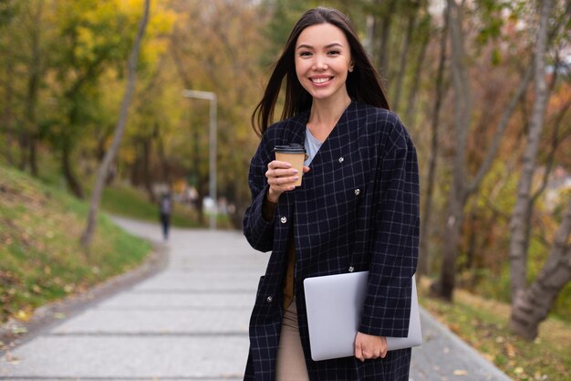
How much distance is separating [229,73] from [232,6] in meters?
2.93

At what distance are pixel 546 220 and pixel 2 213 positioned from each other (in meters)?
14.4

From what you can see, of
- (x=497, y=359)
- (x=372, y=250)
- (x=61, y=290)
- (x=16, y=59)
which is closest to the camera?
(x=372, y=250)

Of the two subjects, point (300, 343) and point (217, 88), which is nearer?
point (300, 343)

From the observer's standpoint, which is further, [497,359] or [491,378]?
[497,359]

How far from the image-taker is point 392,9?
41.9 ft

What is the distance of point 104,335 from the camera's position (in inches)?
267

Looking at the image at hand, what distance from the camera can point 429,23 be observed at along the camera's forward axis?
1287 cm

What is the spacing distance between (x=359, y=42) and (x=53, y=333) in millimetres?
5290

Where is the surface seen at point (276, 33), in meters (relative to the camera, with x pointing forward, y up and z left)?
(25.19, 5.82, 0.32)

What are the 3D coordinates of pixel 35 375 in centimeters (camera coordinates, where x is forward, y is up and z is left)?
(510, -139, 188)

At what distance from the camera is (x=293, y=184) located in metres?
2.28

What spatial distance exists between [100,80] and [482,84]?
38.0ft

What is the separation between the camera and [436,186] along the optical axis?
822 inches

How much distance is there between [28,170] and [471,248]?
16015mm

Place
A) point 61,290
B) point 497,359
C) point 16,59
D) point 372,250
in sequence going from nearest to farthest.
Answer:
point 372,250 < point 497,359 < point 61,290 < point 16,59

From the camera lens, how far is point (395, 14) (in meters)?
13.2

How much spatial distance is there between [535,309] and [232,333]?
10.7ft

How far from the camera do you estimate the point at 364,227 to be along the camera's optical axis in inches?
93.7

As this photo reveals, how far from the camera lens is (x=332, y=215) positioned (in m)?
2.39

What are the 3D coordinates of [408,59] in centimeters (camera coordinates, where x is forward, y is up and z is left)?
(1658, 318, -299)

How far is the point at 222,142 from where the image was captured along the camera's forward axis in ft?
109

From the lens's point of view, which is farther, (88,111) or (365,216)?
(88,111)
